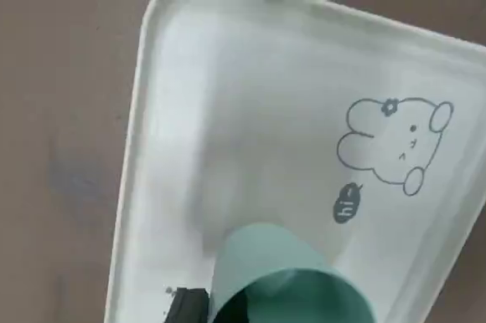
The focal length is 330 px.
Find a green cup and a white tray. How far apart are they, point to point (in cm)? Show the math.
Green cup: pixel (300, 301), depth: about 19.2 cm
White tray: pixel (248, 87), depth: about 18.4 cm
Gap across the image: about 12.8 cm
Depth gap = 19.2 - 18.4 = 0.8 cm
Straight-line distance = sqrt(gap across the image^2 + depth gap^2) = sqrt(12.8^2 + 0.8^2) = 12.8 cm
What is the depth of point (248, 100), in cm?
18.6
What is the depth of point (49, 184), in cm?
20.1
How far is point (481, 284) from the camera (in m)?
0.23
